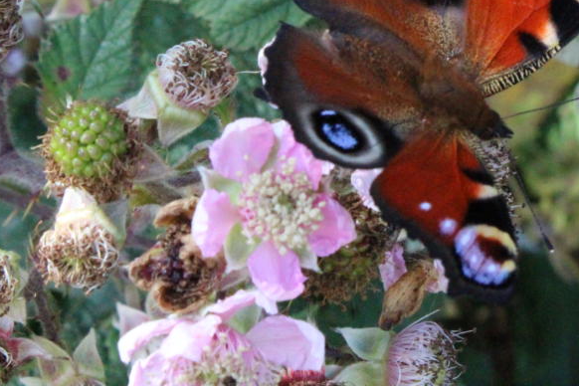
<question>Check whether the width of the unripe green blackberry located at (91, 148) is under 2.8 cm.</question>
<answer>Yes.</answer>
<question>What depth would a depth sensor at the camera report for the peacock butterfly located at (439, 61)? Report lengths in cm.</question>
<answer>23.3 cm.</answer>
